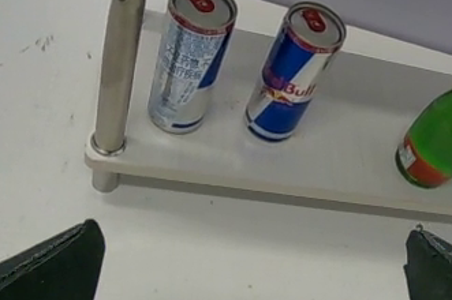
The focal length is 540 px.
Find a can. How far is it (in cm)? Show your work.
Position in the image: (189, 56)
Edge pixels: (159, 52), (221, 64)
Size in the image = sqrt((221 - 159)**2 + (64 - 52)**2) = 63 px
Physical size ~ 5.0 cm
Depth = focal length * physical size / size in the image = 540 * 5.0 / 63 = 42.9 cm
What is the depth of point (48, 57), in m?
0.573
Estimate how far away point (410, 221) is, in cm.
60.8
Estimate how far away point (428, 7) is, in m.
0.747
